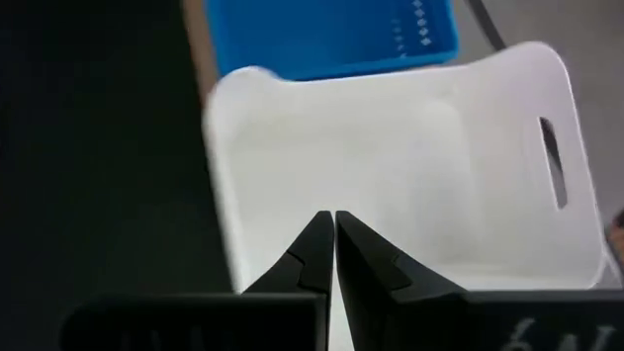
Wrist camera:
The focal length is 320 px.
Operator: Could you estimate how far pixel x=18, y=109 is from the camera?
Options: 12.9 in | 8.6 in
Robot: 12.9 in
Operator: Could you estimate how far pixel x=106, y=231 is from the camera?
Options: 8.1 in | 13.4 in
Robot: 13.4 in
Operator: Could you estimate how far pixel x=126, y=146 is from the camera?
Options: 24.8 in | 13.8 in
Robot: 13.8 in
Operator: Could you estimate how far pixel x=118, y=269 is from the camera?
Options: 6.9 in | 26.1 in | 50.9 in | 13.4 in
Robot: 13.4 in
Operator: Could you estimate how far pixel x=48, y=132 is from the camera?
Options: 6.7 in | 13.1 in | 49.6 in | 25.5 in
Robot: 13.1 in
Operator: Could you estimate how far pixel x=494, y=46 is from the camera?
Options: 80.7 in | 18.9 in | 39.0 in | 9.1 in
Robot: 18.9 in
